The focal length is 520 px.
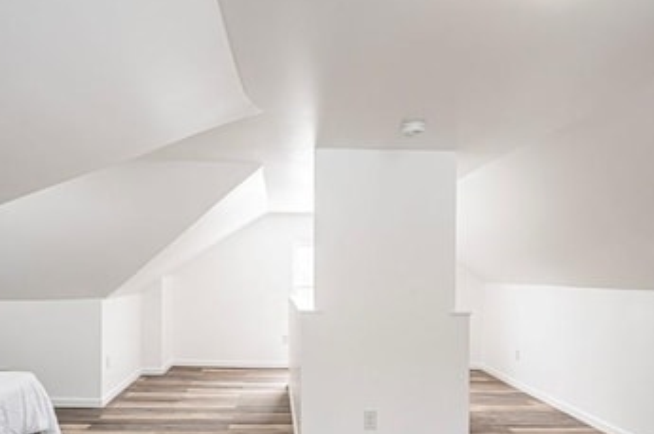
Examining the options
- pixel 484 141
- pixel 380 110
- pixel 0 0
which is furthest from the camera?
pixel 484 141

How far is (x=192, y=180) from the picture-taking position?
383 cm

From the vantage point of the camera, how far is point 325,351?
3.29 metres

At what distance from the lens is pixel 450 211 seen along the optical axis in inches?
138

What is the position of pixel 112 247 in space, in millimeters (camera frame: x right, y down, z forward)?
(-1803, 258, 4169)

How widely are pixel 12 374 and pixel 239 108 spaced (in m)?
2.75

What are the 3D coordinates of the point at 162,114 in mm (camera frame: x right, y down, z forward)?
(-699, -422, 2163)

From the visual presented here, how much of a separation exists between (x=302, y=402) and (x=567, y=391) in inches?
115

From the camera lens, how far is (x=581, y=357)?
187 inches

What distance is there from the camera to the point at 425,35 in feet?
6.11

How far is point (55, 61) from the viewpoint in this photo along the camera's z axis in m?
1.52

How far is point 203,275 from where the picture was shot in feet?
22.9

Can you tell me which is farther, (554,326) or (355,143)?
(554,326)

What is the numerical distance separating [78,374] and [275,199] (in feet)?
8.80

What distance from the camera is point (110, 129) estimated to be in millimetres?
2083

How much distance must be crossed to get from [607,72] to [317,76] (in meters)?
1.14

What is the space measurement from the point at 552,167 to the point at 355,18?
226 centimetres

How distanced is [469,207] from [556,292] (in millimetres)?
1197

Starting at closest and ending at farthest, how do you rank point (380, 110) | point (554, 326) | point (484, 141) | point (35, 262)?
point (380, 110) → point (484, 141) → point (35, 262) → point (554, 326)

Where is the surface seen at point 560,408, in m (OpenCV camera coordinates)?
(2.18, 1.83, 5.02)

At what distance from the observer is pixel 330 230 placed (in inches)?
134

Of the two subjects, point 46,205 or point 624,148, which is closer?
point 624,148

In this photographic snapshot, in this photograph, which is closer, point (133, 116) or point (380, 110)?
point (133, 116)
